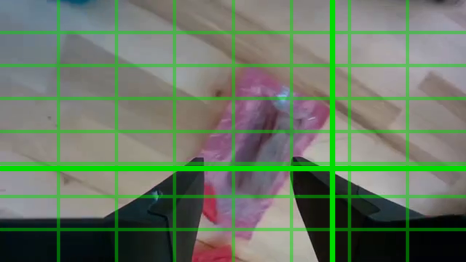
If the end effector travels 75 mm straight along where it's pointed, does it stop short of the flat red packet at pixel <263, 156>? nope
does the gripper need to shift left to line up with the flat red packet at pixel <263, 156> nope
